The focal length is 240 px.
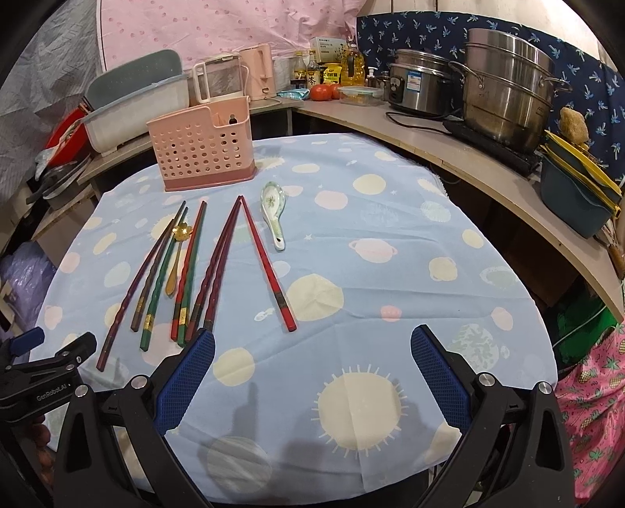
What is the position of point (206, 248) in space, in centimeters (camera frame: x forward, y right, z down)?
(27.2, -13.0, -1.7)

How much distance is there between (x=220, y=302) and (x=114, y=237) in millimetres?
267

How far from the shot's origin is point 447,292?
0.719ft

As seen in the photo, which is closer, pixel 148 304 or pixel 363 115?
pixel 148 304

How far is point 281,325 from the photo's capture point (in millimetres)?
200

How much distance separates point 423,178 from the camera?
41.3cm

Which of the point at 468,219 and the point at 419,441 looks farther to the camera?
the point at 468,219

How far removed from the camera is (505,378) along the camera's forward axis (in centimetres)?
14.8

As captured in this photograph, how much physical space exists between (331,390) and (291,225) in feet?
0.655

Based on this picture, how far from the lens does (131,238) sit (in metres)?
0.294

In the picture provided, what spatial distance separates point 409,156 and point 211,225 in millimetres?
469

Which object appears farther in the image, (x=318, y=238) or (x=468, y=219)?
(x=468, y=219)

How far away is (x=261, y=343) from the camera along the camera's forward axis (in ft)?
0.616

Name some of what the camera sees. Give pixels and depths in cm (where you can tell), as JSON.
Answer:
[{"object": "blue basin", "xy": [574, 195]}, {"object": "chopsticks", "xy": [219, 266], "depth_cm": 24.4}, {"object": "rice cooker", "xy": [418, 86], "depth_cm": 60.5}, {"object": "white tub", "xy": [133, 110], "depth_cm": 48.9}, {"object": "holder", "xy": [203, 145], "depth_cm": 34.0}]

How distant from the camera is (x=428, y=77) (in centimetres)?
56.3

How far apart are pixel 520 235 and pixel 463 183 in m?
0.193

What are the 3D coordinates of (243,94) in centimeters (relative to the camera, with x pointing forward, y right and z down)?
(73.6, -27.1, -64.6)

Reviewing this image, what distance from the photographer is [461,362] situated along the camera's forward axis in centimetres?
7.5
